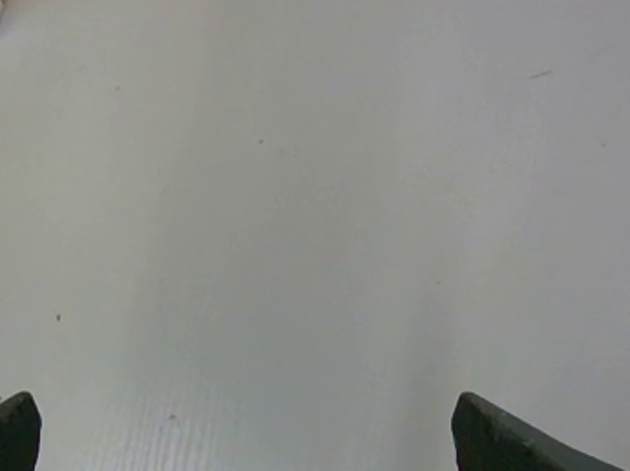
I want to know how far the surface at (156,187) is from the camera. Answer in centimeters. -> around 38.6 centimeters
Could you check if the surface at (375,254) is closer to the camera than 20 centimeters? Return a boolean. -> false
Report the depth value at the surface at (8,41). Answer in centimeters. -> around 43.2 centimeters
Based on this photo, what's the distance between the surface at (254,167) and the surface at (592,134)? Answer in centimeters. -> around 17.0 centimeters
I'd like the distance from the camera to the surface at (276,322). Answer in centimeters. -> around 35.3 centimeters
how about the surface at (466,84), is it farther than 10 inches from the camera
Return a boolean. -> true
